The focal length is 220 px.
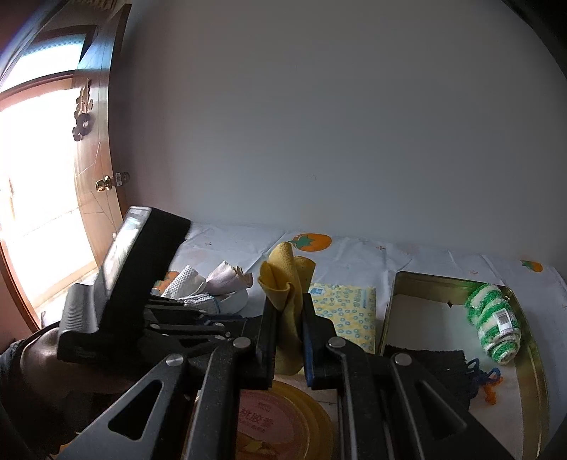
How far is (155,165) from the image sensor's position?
0.683m

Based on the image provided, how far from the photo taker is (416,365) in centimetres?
5.9

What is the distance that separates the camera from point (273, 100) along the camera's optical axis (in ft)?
1.416

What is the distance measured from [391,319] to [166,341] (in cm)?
24.2

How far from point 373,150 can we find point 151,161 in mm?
766

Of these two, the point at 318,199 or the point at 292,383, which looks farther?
the point at 318,199

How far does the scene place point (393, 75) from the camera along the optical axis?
11.89 inches

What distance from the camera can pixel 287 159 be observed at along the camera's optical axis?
1.588 ft

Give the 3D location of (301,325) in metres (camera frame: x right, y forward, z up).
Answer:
(0.007, 0.102, -0.041)

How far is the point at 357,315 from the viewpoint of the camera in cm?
19.3

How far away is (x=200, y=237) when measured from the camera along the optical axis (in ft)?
1.829

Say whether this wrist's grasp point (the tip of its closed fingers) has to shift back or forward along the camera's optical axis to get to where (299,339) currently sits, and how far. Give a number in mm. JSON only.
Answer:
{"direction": "back", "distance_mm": 30}

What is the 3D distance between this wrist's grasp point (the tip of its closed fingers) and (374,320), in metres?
0.112

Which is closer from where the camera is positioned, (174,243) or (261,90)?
(174,243)

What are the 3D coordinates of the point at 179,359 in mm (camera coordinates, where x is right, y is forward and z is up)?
(-39, 64, -43)

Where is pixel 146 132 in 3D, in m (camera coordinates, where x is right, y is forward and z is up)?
(-0.548, 0.639, 0.435)

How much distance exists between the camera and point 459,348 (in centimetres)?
16.9

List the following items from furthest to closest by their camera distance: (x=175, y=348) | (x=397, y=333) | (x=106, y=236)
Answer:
(x=106, y=236) → (x=397, y=333) → (x=175, y=348)

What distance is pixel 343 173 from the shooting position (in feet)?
1.454

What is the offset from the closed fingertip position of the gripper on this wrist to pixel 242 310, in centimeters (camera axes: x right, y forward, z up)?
(-6.3, 16.5, -5.9)

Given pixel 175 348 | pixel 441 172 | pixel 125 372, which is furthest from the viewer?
pixel 441 172

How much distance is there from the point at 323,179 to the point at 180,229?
1.347 feet

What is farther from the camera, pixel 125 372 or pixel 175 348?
pixel 175 348

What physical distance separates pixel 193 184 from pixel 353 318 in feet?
2.077

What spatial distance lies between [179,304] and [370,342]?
18.2 cm

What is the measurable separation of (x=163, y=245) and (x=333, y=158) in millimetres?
421

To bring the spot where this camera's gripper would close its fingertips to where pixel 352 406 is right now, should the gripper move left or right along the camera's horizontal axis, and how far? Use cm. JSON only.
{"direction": "right", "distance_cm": 1.7}
